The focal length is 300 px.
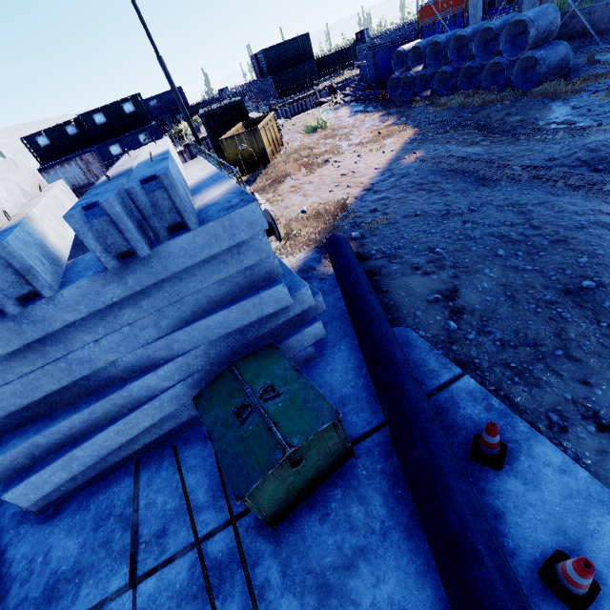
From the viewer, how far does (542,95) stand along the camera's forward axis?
1015 cm

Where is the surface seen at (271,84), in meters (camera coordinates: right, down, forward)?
(-3.93, -25.66, 35.47)

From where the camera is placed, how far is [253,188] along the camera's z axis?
1165 cm

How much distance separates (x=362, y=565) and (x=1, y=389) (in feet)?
11.9

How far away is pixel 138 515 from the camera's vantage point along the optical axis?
341 centimetres

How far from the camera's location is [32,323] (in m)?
2.65

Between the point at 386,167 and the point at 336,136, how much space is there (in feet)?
22.3

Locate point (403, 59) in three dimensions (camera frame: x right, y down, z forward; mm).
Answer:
(5180, -12888, 16016)

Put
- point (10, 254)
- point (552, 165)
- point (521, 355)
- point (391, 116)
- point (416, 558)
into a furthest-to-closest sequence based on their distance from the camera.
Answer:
1. point (391, 116)
2. point (552, 165)
3. point (521, 355)
4. point (416, 558)
5. point (10, 254)

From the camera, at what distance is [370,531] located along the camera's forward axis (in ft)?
8.85

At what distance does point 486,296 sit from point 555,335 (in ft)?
3.09

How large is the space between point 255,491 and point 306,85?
4085 centimetres

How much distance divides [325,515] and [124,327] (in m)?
2.67

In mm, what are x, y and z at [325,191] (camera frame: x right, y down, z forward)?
(635, -3530, 9453)

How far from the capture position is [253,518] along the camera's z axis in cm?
305

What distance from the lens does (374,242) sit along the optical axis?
20.7ft

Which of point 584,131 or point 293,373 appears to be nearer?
point 293,373

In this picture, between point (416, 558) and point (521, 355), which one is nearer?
point (416, 558)

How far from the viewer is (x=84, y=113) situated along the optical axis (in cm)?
2836

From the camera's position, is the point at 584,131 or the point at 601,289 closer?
the point at 601,289

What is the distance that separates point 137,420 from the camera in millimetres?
3467

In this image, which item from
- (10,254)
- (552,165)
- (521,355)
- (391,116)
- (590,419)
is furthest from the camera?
(391,116)

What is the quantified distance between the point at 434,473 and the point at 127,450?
11.3 feet
